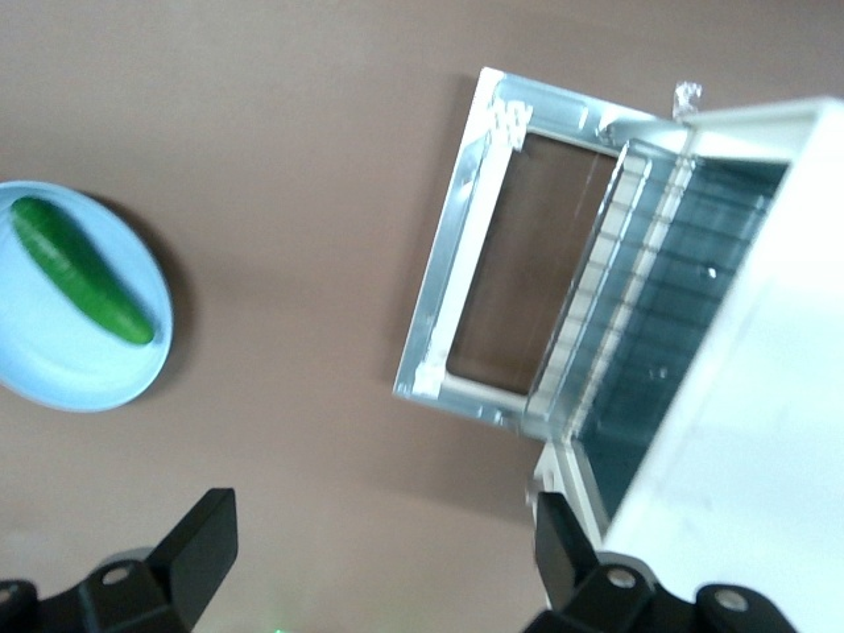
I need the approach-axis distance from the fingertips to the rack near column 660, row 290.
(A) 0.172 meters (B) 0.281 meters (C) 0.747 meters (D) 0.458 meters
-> (B)
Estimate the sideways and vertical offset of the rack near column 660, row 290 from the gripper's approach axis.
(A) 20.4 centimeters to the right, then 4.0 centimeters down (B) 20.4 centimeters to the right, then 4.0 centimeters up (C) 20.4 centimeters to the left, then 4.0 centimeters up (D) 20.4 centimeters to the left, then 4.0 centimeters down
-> (B)
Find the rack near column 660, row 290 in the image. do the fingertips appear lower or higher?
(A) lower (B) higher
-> (A)
